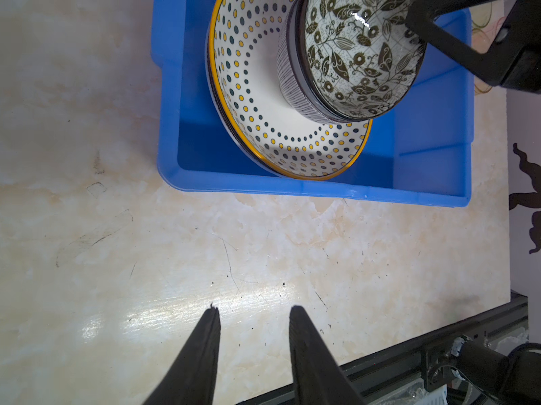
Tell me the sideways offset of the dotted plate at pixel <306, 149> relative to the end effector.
2.6 inches right
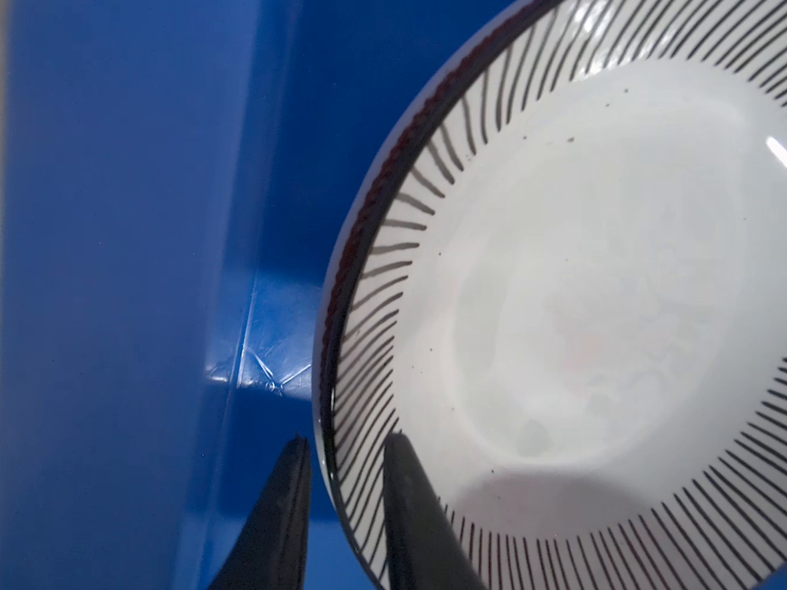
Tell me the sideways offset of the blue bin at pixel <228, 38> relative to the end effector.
1.3 inches left
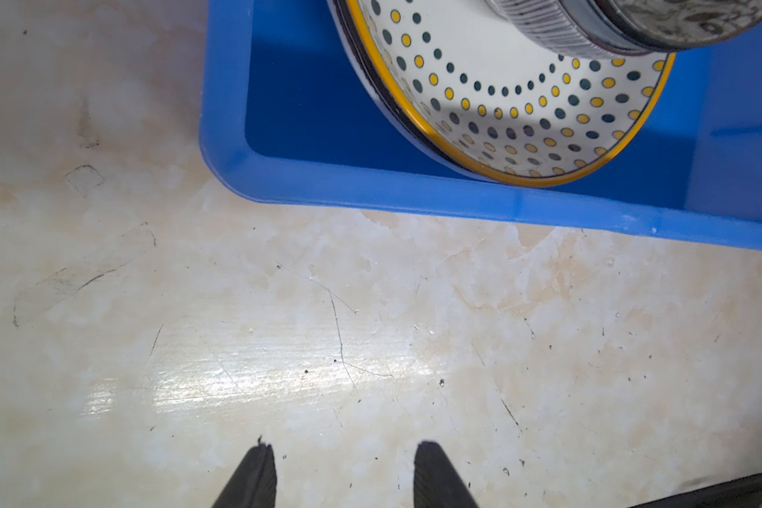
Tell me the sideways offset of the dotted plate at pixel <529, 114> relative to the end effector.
4.1 inches right
